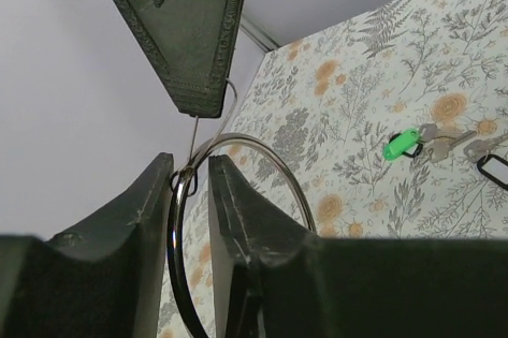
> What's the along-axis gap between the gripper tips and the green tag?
7.9 inches
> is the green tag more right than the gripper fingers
Yes
